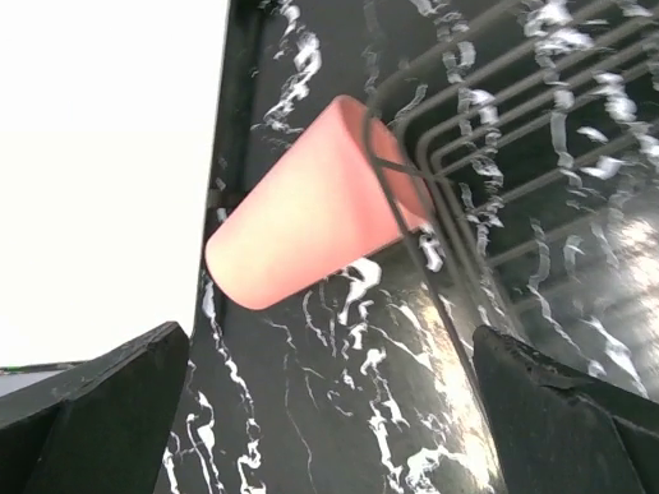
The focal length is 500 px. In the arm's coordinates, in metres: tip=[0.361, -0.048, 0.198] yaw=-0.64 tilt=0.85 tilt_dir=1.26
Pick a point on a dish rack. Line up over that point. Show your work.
Dish rack: at (649, 18)
Spot straight below the gripper: (432, 280)
Offset right in the image ~ 0.116 m
Offset up in the image ~ 0.151 m
Image right, in the arm's axes = (cos(yaw), sin(yaw)) = (cos(-0.64), sin(-0.64)) = (0.802, -0.597)
Image up, in the arm's axes = (-sin(yaw), cos(yaw)) = (0.597, 0.802)
Move = offset right * image right + offset up * image up = 0.116 * (0.802, -0.597) + 0.151 * (0.597, 0.802) = (0.183, 0.052) m
Target = tip + move = (0.361, -0.048) + (0.183, 0.052) = (0.544, 0.004) m
Distance to move = sqrt(0.183**2 + 0.052**2) = 0.190 m
Lined up to begin with (within 0.02 m)? 0.190 >= 0.02, so no
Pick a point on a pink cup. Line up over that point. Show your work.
Pink cup: at (317, 213)
Spot straight below the gripper: (432, 280)
Offset right in the image ~ -0.053 m
Offset up in the image ~ 0.041 m
Image right, in the arm's axes = (cos(yaw), sin(yaw)) = (cos(-0.64), sin(-0.64)) = (0.802, -0.597)
Image up, in the arm's axes = (-sin(yaw), cos(yaw)) = (0.597, 0.802)
Move = offset right * image right + offset up * image up = -0.053 * (0.802, -0.597) + 0.041 * (0.597, 0.802) = (-0.018, 0.065) m
Target = tip + move = (0.361, -0.048) + (-0.018, 0.065) = (0.343, 0.017) m
Distance to move = sqrt((-0.018)**2 + 0.065**2) = 0.067 m
Lined up to begin with (within 0.02 m)? 0.067 >= 0.02, so no
